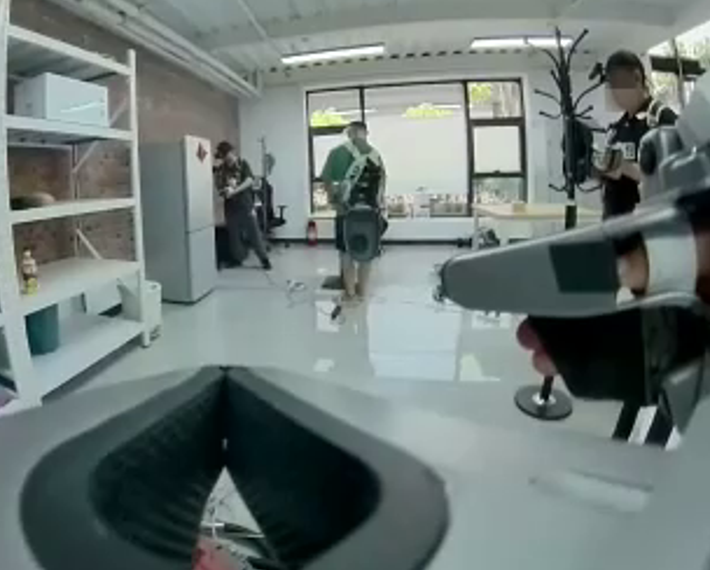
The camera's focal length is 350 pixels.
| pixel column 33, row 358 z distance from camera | 1.29 metres |
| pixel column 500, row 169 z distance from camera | 5.60 metres |
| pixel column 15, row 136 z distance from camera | 1.12 metres |
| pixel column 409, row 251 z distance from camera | 5.12 metres |
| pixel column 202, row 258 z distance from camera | 2.79 metres |
